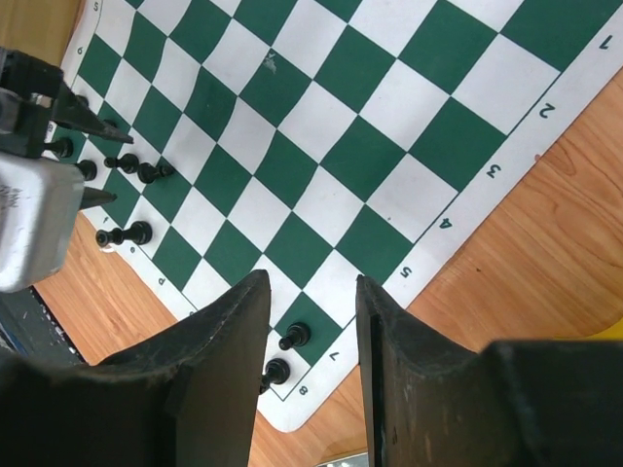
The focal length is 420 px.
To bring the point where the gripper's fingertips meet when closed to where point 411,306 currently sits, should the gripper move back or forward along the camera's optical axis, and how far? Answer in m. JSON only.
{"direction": "forward", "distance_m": 0.093}

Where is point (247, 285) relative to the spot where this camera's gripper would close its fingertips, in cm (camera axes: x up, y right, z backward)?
(0.2, -1.9, 2.4)

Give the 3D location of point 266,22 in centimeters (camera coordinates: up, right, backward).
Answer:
(13.3, -2.8, -26.2)

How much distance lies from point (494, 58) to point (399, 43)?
0.052 meters

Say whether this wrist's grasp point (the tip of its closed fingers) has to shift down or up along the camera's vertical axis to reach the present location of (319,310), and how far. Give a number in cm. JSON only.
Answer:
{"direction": "down", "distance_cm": 3.3}

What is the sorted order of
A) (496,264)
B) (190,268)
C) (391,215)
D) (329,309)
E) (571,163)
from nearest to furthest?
(571,163)
(496,264)
(391,215)
(329,309)
(190,268)

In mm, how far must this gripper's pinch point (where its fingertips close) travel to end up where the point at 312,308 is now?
125

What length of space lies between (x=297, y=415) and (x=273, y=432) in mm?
28

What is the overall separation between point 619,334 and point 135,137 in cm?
33.1

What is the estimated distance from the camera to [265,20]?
26.2cm

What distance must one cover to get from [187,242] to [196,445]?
254 millimetres

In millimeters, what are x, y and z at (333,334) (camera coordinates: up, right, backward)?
(-64, 14, -267)

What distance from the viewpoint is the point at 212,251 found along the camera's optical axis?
303 mm

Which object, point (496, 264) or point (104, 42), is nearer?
point (496, 264)

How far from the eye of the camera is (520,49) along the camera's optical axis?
7.89 inches

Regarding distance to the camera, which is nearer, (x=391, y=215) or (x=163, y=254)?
(x=391, y=215)

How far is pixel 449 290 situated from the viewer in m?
0.231

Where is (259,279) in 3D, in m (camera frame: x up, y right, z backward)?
(-0.015, -0.016, -0.134)

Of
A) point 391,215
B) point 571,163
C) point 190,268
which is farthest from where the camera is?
point 190,268

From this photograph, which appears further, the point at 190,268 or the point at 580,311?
the point at 190,268

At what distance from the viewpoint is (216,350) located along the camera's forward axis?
0.082 metres

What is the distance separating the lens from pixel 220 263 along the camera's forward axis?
0.987 feet

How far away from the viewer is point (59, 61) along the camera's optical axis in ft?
1.151

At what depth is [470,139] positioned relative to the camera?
0.708ft

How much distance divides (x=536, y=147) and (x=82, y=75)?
1.115ft

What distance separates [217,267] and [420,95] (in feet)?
0.585

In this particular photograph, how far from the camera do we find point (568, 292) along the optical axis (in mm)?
205
